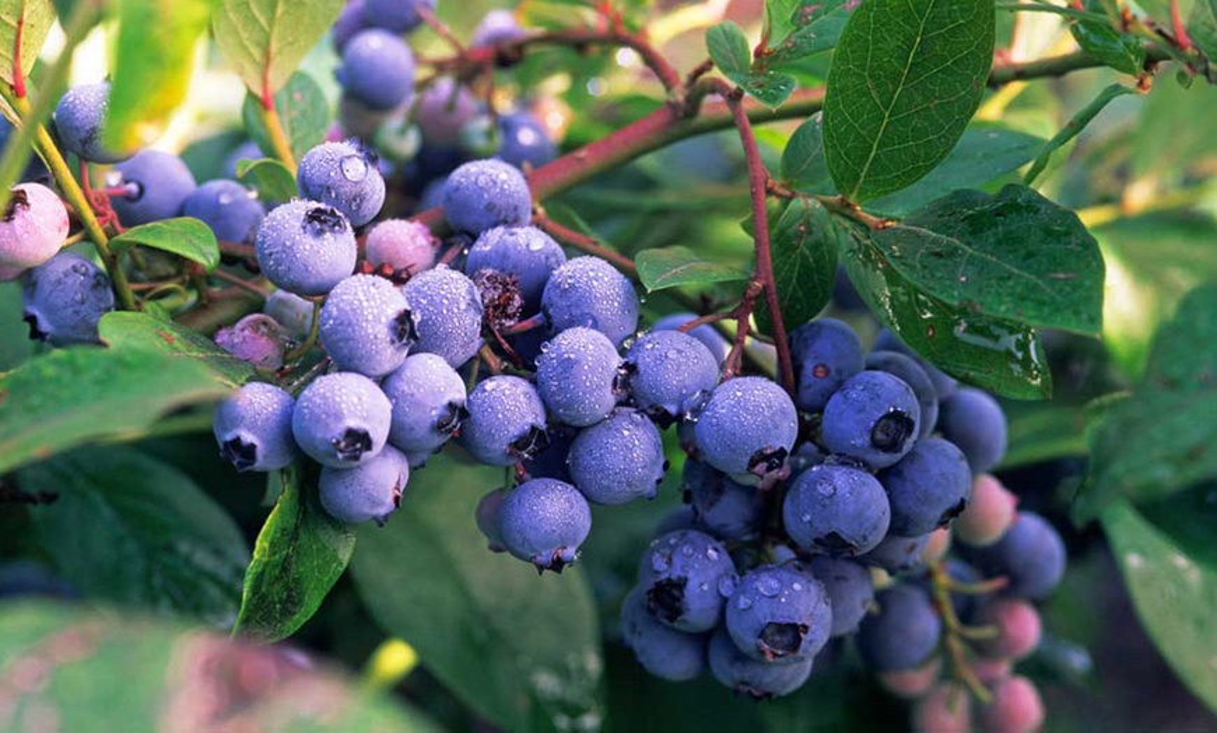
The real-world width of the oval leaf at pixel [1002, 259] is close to 1.8 cm.
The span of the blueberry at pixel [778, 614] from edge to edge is 1.5 cm.
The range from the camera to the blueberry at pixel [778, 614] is 26.0 cm.
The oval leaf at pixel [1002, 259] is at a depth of 25.1 cm.
